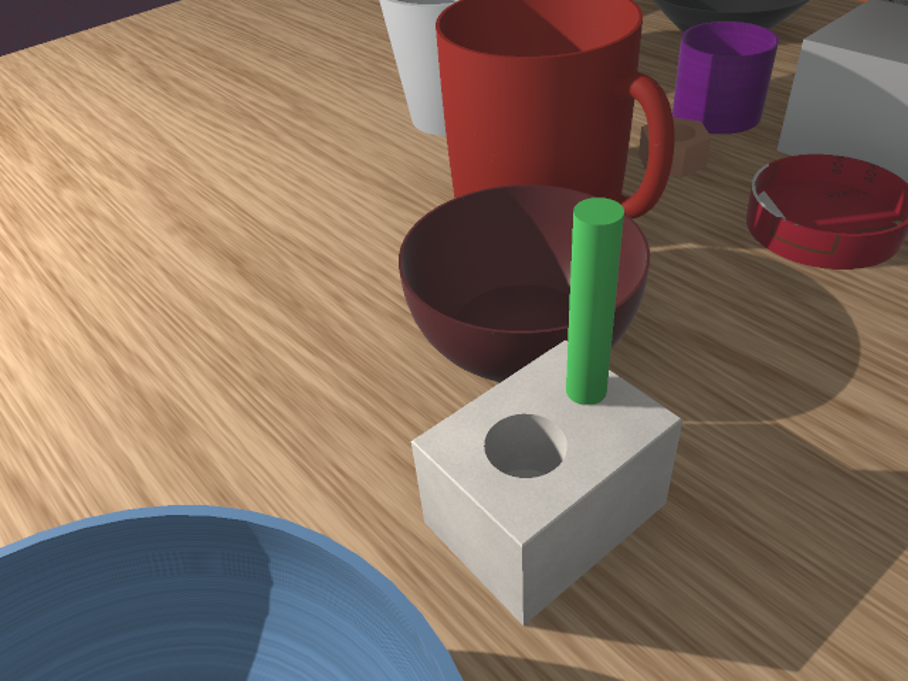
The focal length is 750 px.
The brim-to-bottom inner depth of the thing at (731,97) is 1.5 inches.
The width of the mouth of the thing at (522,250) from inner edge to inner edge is 3.6 inches.
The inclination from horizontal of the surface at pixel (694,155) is 90 deg.
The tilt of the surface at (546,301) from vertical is 90 deg.
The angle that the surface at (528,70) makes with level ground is 90 deg.
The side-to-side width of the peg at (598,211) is 0.5 inches.
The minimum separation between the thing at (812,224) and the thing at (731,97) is 2.4 inches.
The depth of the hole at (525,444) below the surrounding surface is 1.0 inches.
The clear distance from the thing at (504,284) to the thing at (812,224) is 3.2 inches.
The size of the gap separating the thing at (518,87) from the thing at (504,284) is 0.2 inches.
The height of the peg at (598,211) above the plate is 2.5 inches.
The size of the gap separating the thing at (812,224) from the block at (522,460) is 5.6 inches.
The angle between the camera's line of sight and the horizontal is 42 deg.
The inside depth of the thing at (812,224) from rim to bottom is 0.5 inches.
